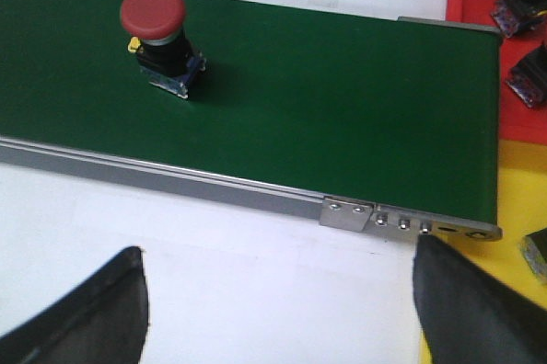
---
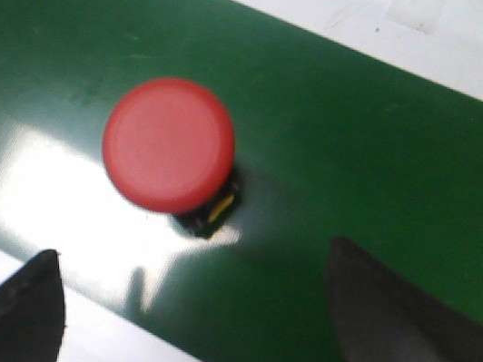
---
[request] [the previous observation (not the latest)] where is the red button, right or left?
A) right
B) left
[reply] B
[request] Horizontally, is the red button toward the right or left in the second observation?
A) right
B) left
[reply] B
